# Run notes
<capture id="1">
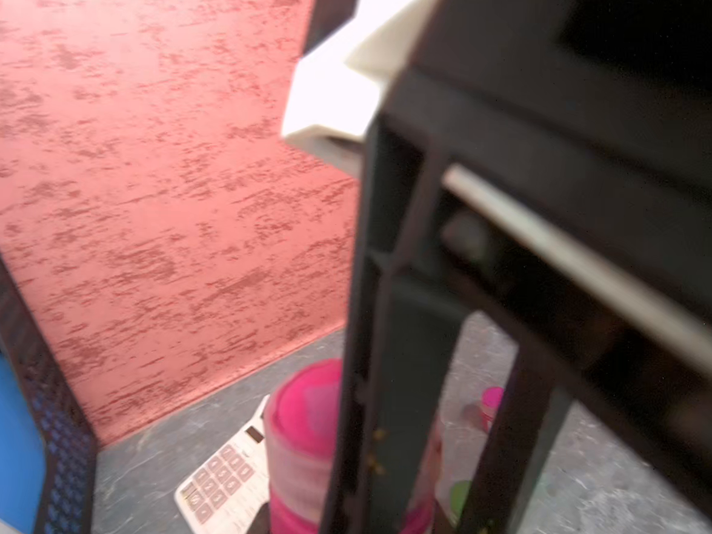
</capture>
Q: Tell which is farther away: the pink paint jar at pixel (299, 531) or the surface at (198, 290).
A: I think the surface at (198, 290).
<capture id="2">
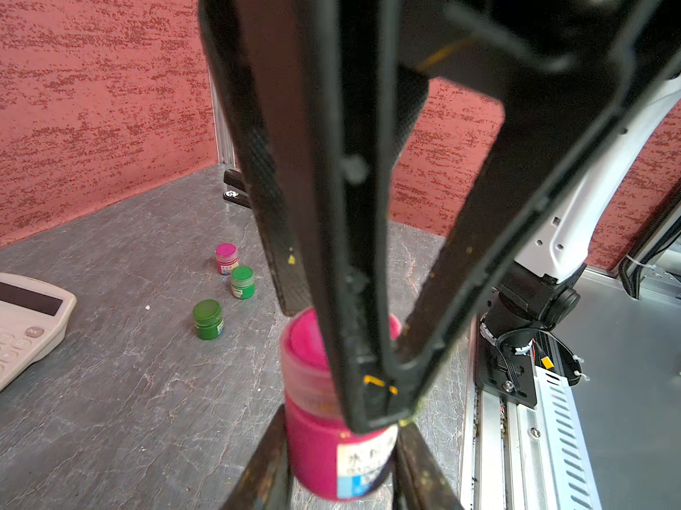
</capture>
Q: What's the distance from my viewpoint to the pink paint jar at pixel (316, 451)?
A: 2.7 inches.
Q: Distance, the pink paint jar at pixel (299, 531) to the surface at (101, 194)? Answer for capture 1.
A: 21.7 inches or so.
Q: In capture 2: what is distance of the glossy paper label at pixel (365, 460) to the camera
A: The camera is 2.7 inches from the glossy paper label at pixel (365, 460).
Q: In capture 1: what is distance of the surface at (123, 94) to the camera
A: Roughly 19.6 inches.
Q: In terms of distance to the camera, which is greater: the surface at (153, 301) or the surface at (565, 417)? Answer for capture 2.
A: The surface at (153, 301), I'd say.
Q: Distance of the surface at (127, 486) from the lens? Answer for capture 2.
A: The surface at (127, 486) sits about 9.8 inches away.
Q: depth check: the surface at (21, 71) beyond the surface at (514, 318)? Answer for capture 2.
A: yes
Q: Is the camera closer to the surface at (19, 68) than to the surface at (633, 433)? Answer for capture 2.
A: no
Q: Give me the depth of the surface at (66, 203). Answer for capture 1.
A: Around 19.3 inches.
